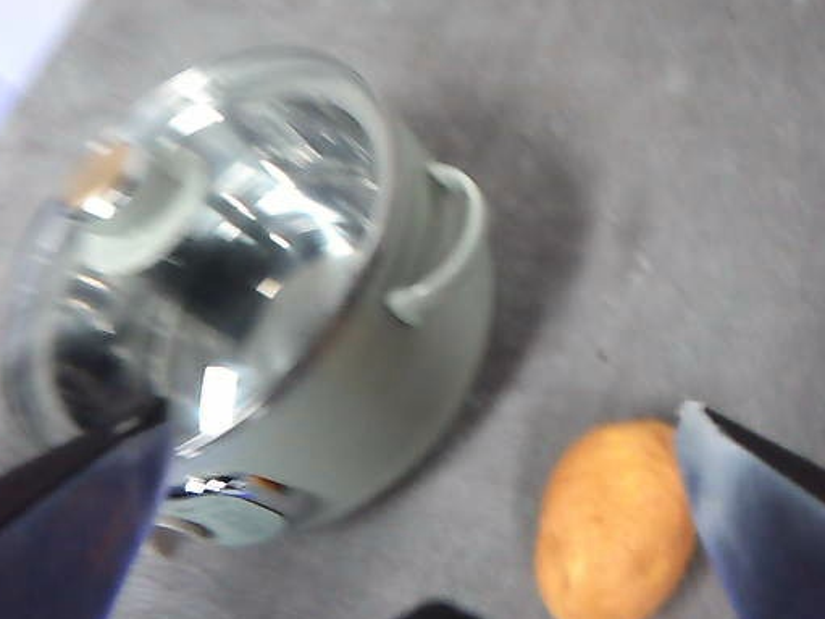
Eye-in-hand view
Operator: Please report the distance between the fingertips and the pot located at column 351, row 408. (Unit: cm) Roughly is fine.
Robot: I estimate 19 cm.
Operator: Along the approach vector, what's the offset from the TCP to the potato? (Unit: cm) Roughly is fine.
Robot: 11 cm or so.
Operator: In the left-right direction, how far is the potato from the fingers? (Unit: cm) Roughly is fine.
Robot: It's 7 cm to the right.
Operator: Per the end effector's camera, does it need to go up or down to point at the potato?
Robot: I'd say down.
